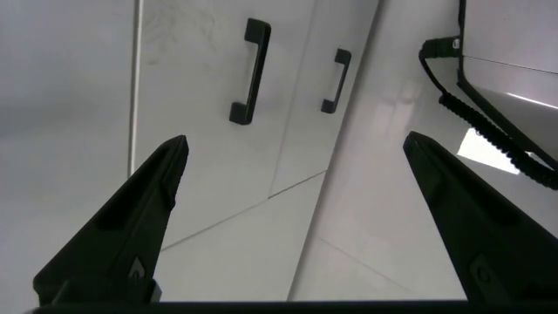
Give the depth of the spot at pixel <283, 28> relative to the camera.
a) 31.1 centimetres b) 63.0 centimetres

a)

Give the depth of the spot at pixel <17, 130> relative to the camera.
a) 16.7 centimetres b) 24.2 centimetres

a)

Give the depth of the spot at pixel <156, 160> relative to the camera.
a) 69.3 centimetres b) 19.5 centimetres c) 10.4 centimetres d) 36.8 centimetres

c)

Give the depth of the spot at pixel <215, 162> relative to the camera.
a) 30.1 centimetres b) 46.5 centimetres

a)

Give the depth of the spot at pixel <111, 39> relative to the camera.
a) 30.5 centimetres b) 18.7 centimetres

b)

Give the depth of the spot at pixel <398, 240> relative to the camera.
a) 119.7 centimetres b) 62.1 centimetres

b)

